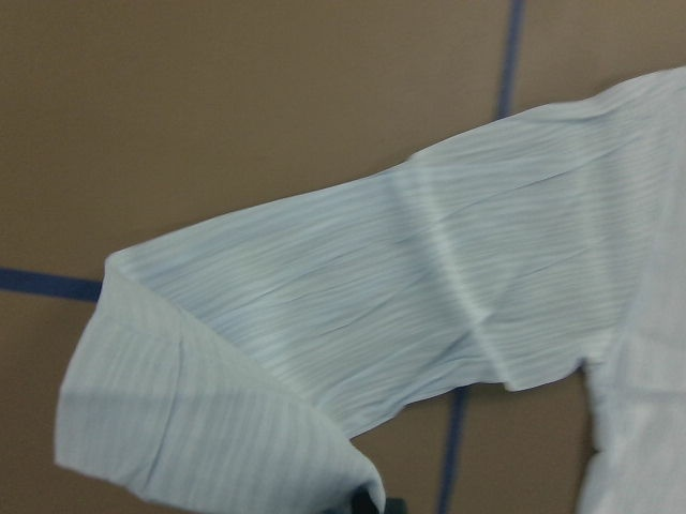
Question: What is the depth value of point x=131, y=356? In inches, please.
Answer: 7.2

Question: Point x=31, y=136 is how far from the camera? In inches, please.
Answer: 7.8

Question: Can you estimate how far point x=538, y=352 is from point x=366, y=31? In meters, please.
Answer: 0.182

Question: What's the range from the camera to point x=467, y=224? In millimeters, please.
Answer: 248

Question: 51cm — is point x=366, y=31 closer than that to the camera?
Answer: Yes.

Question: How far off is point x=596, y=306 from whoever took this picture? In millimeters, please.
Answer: 267

